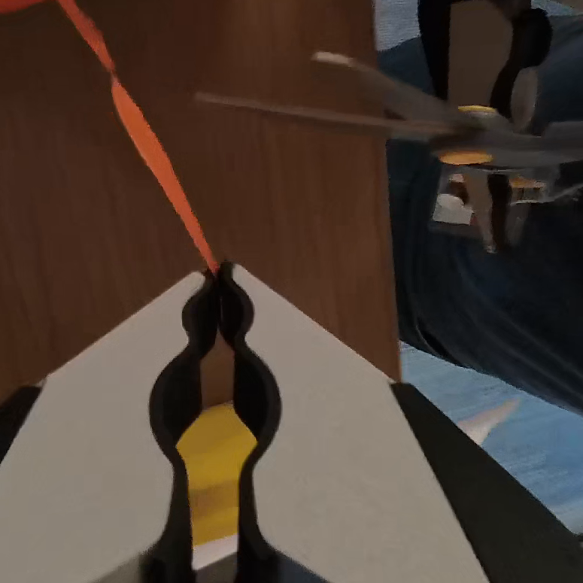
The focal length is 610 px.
From the surface at (241, 183), how far is the surface at (166, 86)?
[1] 7.0cm
[2] 4.3cm
2
Could you estimate how far the surface at (535, 575) is from the camera?
[1] 12.9cm
[2] 45.0cm
[3] 24.1cm
[4] 6.9cm
4
How far off is the surface at (426, 345) from the surface at (535, 575)?
[1] 55.9cm
[2] 93.1cm
[3] 155.1cm
[4] 258.4cm
1
Range to the surface at (283, 446)?
[1] 0.8cm
[2] 8.4cm
[3] 1.7cm
[4] 3.8cm
2
Is the separation between the surface at (166, 86) and the camera under 10cm?
[1] No
[2] Yes
1
in the picture how much farther away the surface at (241, 183) is than the surface at (169, 554)
[1] 8.4cm
[2] 16.1cm
2
Distance from the surface at (283, 446) to the surface at (169, 554)?
[1] 2.2cm
[2] 3.8cm
1
Determine whether the surface at (426, 345) is positioned farther from the camera than the surface at (353, 457).
[1] No
[2] Yes
2
